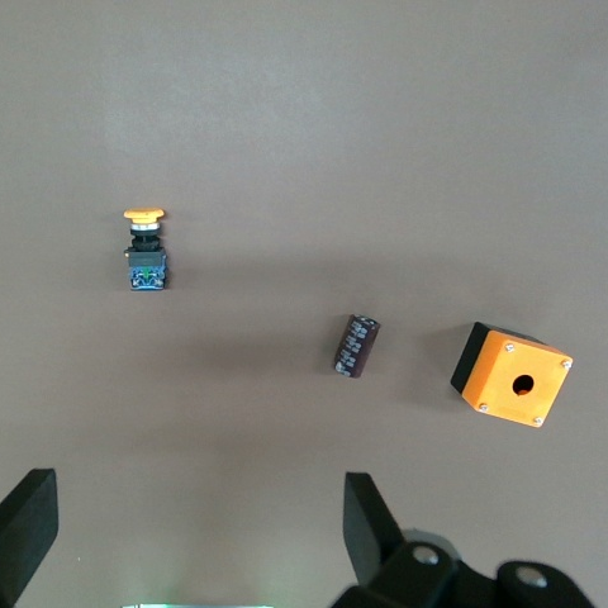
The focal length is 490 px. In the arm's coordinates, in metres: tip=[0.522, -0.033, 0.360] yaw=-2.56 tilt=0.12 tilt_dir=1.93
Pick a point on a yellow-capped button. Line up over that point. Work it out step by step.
Yellow-capped button: pixel (147, 247)
Going straight down, the gripper lands at: (232, 284)
Error right in the image ≈ -0.082 m
Error up in the image ≈ 0.042 m
Image right, in the arm's axes = (cos(yaw), sin(yaw)) = (cos(-2.56), sin(-2.56)) = (-0.836, -0.549)
Image up, in the arm's axes = (-sin(yaw), cos(yaw)) = (0.549, -0.836)
Move = error right × image right + error up × image up = -0.082 × (-0.836, -0.549) + 0.042 × (0.549, -0.836) = (0.092, 0.010) m
Goal = tip + move = (0.522, -0.033) + (0.092, 0.010) = (0.614, -0.023) m
Length of the move = √(0.092² + 0.010²) = 0.093 m
Lined up before the move (within 0.02 m)? 0.093 ≥ 0.02, so no
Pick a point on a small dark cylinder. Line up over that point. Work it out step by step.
Small dark cylinder: pixel (357, 343)
Going straight down, the gripper lands at: (232, 284)
Error right in the image ≈ 0.128 m
Error up in the image ≈ -0.058 m
Image right, in the arm's axes = (cos(yaw), sin(yaw)) = (cos(-2.56), sin(-2.56)) = (-0.836, -0.549)
Image up, in the arm's axes = (-sin(yaw), cos(yaw)) = (0.549, -0.836)
Move = error right × image right + error up × image up = 0.128 × (-0.836, -0.549) + (-0.058) × (0.549, -0.836) = (-0.139, -0.022) m
Goal = tip + move = (0.522, -0.033) + (-0.139, -0.022) = (0.383, -0.055) m
Length of the move = √((-0.139)² + (-0.022)²) = 0.141 m
Lined up before the move (within 0.02 m)? 0.141 ≥ 0.02, so no
